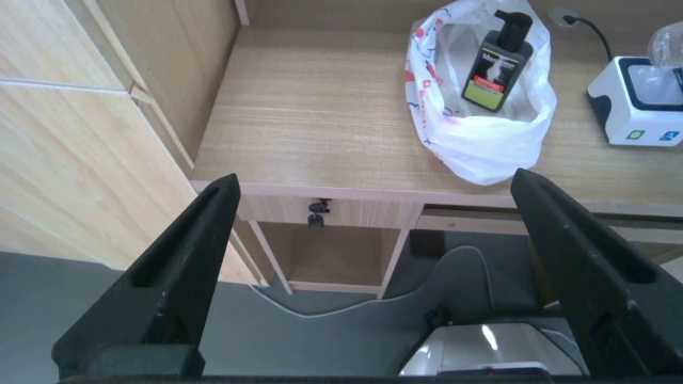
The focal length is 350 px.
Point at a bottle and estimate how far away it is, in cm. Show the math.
Pixel: (504, 54)
Edge pixels: (479, 50), (522, 68)
Span in the image = sqrt((522 - 479)**2 + (68 - 50)**2) = 47 px
True span ~ 6.0 cm
Distance = focal length * true span / span in the image = 350 * 6.0 / 47 = 44.7 cm
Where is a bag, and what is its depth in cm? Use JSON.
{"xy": [485, 143], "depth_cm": 40.7}
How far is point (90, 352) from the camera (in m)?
0.067
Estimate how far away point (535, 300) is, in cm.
109.9
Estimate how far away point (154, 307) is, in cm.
7.5
